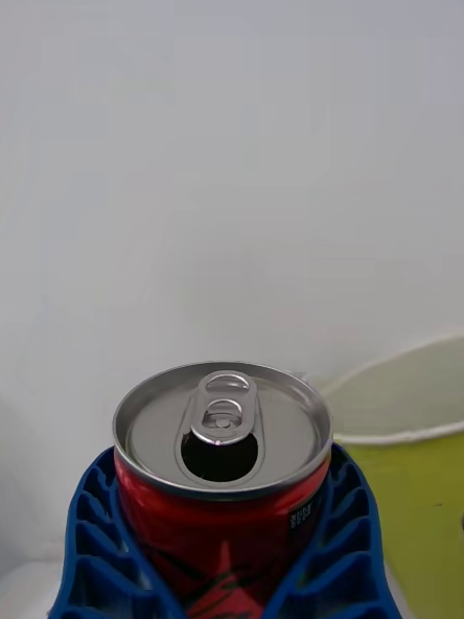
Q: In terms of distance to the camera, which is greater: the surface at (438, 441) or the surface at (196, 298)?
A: surface at (196, 298)
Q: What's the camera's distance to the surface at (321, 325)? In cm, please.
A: 45.3
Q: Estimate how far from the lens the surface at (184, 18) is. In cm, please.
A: 43.5
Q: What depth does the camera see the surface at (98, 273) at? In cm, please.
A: 57.3
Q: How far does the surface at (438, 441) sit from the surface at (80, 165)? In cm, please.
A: 51.6
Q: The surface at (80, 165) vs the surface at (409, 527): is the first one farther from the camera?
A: yes
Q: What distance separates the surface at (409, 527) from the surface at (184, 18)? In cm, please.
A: 51.5
